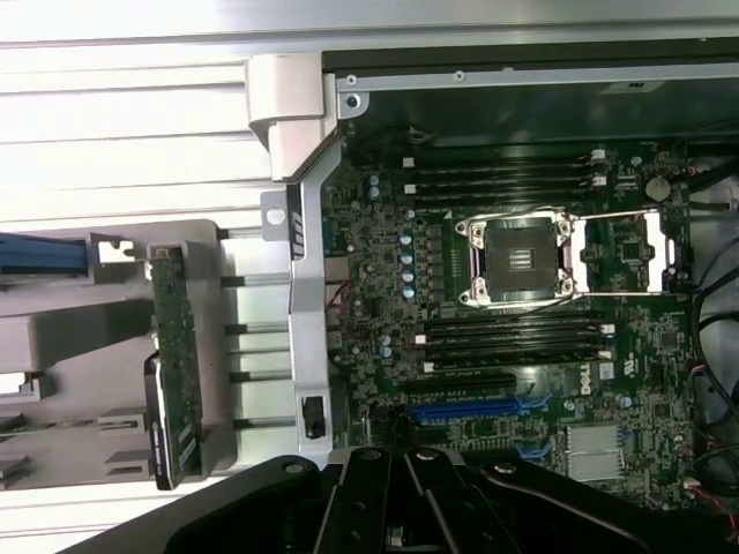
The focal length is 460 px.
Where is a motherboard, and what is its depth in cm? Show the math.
Location: (509, 283)
Edges: (507, 147), (507, 450)
Size in pixels = 450 - 147 = 303 px
Actual size ≈ 24.4 cm
Distance = focal length * actual size / size in pixels = 460 * 24.4 / 303 = 37.0 cm
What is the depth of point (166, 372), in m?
0.30
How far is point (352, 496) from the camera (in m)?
0.09
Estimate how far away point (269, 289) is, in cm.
37.7
